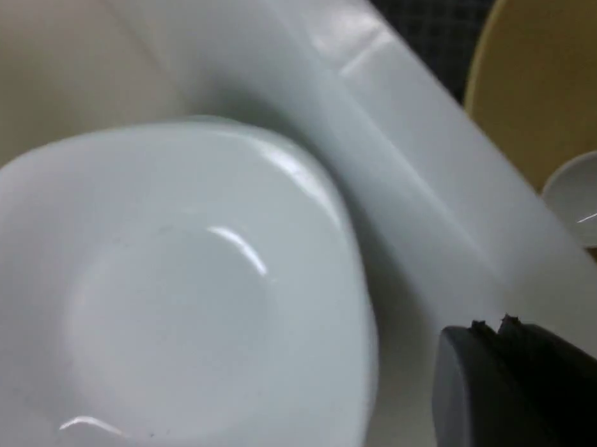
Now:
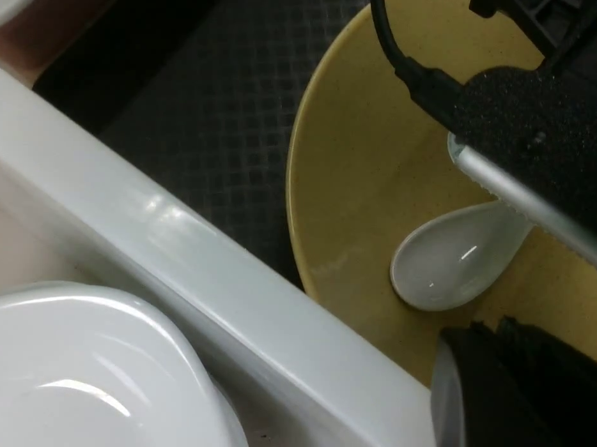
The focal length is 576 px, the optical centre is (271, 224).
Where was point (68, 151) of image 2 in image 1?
out of view
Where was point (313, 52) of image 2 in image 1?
out of view
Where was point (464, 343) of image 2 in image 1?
on the gripper
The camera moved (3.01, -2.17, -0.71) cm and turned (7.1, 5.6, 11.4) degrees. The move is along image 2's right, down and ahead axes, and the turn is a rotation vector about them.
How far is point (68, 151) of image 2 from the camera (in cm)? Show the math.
In image 1: out of view, so can't triangulate
Depth ≈ 15.9 cm
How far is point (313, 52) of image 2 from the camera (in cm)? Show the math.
In image 1: out of view, so can't triangulate
Depth ≈ 32.3 cm
